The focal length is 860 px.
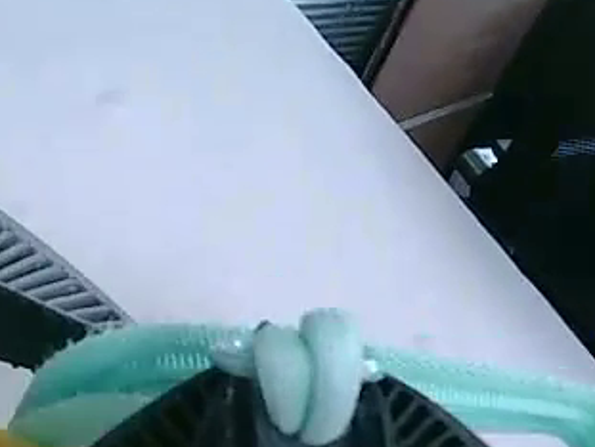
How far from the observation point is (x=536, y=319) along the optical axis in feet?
1.869

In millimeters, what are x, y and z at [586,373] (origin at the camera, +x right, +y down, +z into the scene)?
(189, 98, 556)

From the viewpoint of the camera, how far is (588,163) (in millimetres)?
702

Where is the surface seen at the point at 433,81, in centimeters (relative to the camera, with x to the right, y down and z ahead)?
(24.9, -26.1, 157.6)

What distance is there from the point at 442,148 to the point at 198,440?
1.768 m

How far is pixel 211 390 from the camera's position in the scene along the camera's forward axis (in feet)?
0.415

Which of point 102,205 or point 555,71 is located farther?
point 555,71

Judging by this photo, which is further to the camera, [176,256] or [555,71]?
[555,71]

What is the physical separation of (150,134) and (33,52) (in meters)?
0.083

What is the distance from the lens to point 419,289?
0.537 m

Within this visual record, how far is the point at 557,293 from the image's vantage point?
0.771 metres

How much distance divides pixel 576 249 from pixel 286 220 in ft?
1.074

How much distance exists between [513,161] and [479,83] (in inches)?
39.61

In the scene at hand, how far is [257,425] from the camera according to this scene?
131 millimetres

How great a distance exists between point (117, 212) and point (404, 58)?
1031 millimetres

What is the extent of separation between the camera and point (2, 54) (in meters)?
0.504

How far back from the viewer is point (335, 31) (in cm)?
138.6

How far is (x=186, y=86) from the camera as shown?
0.561 meters

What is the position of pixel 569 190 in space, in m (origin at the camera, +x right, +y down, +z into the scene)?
(0.232, -0.029, 0.729)

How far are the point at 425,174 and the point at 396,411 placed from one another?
50.9cm

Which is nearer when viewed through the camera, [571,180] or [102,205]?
[102,205]
